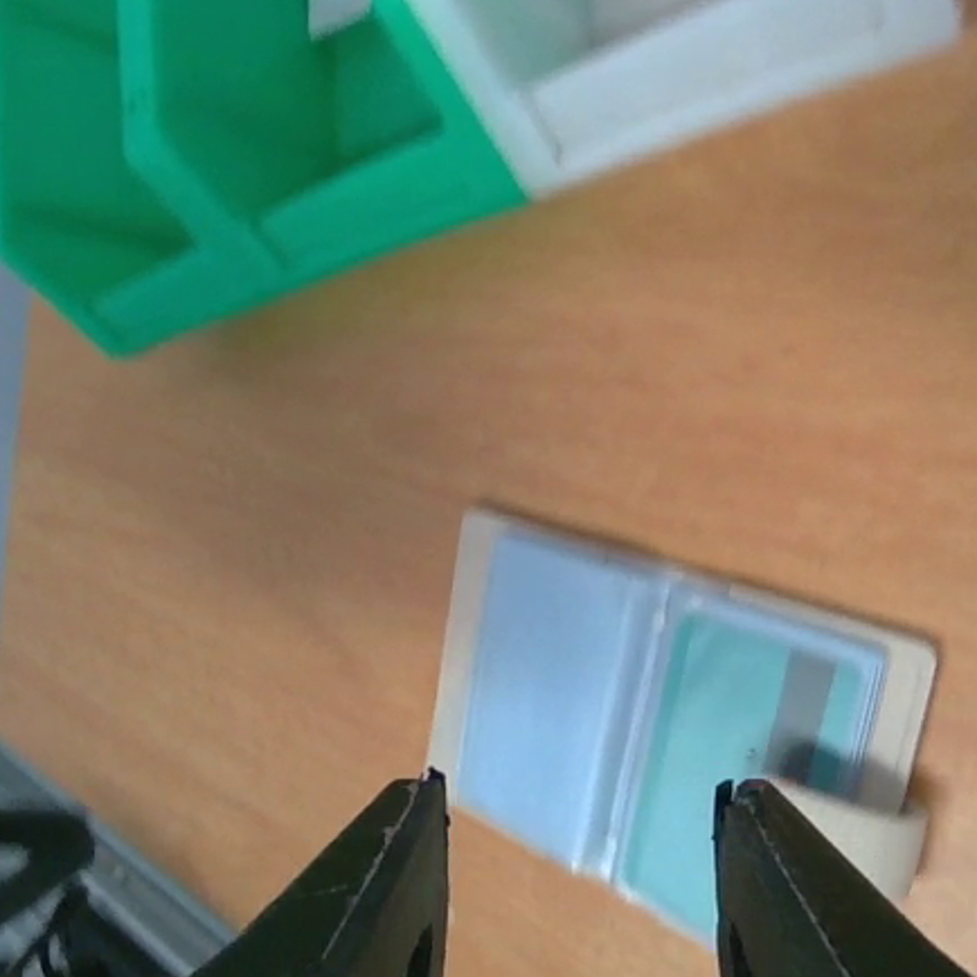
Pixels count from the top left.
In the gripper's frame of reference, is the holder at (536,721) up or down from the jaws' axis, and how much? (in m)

You'd move 0.112 m down.

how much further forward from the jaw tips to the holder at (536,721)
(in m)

The holder is 0.154 m ahead.

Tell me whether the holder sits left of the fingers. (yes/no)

yes

